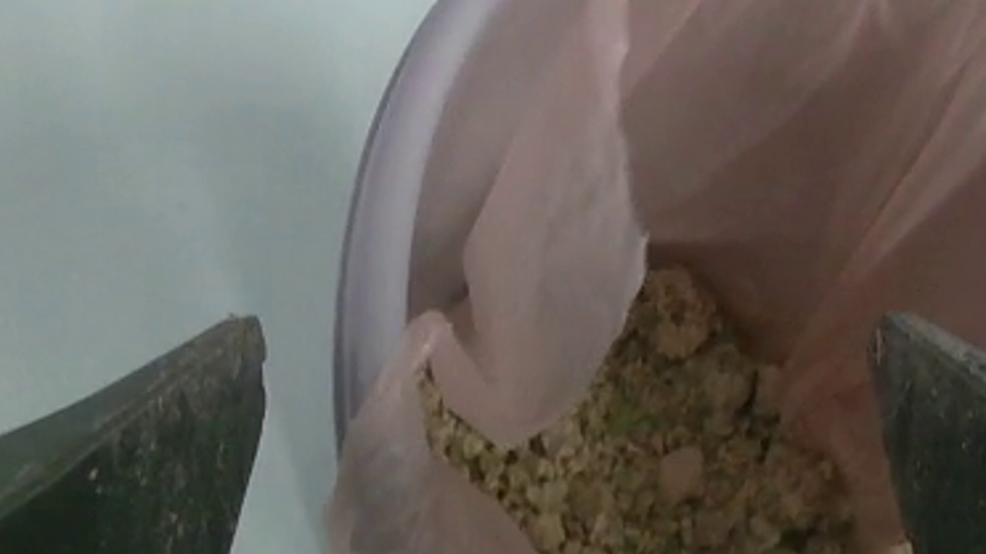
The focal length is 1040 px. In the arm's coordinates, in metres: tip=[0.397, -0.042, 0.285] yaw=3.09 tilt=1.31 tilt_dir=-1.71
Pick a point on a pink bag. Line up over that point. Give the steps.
Pink bag: at (897, 54)
Going straight down, the gripper lands at: (361, 512)
Error right in the picture ~ 0.093 m
Error up in the picture ~ 0.083 m
Picture right, in the arm's axes = (cos(yaw), sin(yaw)) = (cos(3.09), sin(3.09)) = (-0.999, 0.052)
Picture up, in the arm's axes = (-sin(yaw), cos(yaw)) = (-0.052, -0.999)
Move = error right * picture right + error up * picture up = 0.093 * (-0.999, 0.052) + 0.083 * (-0.052, -0.999) = (-0.097, -0.078) m
Goal = tip + move = (0.397, -0.042) + (-0.097, -0.078) = (0.300, -0.120) m
Distance to move = sqrt((-0.097)**2 + (-0.078)**2) = 0.124 m
Lined up before the move (within 0.02 m)? 0.124 >= 0.02, so no
